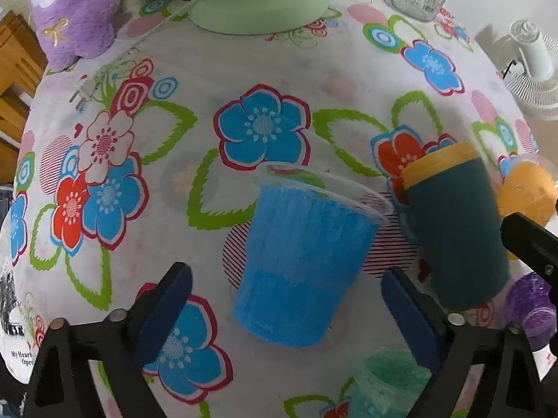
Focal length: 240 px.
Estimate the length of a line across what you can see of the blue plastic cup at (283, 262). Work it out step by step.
Physical size ≈ 5.5 cm
Endpoints: (245, 250), (352, 283)
Apparent size = √((352 − 245)² + (283 − 250)²) = 112 px
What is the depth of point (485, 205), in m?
0.118
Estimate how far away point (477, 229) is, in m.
0.116
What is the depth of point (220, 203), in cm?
16.6
